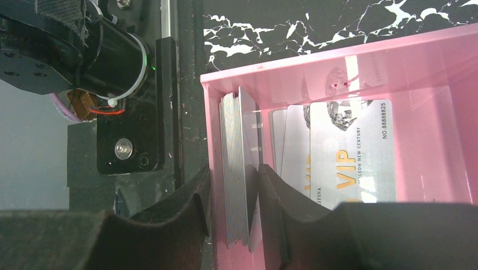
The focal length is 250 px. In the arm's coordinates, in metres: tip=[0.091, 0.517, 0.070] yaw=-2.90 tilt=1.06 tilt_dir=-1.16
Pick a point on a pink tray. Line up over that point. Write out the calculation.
Pink tray: pixel (430, 66)
Going straight down, the gripper lands at: (226, 166)
Offset right in the picture ~ 0.112 m
Offset up in the picture ~ 0.051 m
Picture right, in the arm's axes = (cos(yaw), sin(yaw)) = (cos(-2.90), sin(-2.90)) = (-0.971, -0.239)
Picture up, in the arm's axes = (-sin(yaw), cos(yaw)) = (0.239, -0.971)
Move = offset right * picture right + offset up * picture up = 0.112 * (-0.971, -0.239) + 0.051 * (0.239, -0.971) = (-0.097, -0.076) m
New position = tip + move = (0.091, 0.517) + (-0.097, -0.076) = (-0.006, 0.441) m
Distance to move = sqrt((-0.097)**2 + (-0.076)**2) = 0.123 m
Lined up already (within 0.02 m)? 0.123 >= 0.02, so no
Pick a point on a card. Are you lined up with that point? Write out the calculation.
Card: pixel (352, 148)
Going straight down, the gripper lands at: (226, 166)
Offset right in the picture ~ 0.077 m
Offset up in the picture ~ 0.012 m
Picture right, in the arm's axes = (cos(yaw), sin(yaw)) = (cos(-2.90), sin(-2.90)) = (-0.971, -0.239)
Picture up, in the arm's axes = (-sin(yaw), cos(yaw)) = (0.239, -0.971)
Move = offset right * picture right + offset up * picture up = 0.077 * (-0.971, -0.239) + 0.012 * (0.239, -0.971) = (-0.072, -0.030) m
New position = tip + move = (0.091, 0.517) + (-0.072, -0.030) = (0.019, 0.487) m
Distance to move = sqrt((-0.072)**2 + (-0.030)**2) = 0.078 m
Lined up (within 0.02 m)? 0.078 >= 0.02, so no
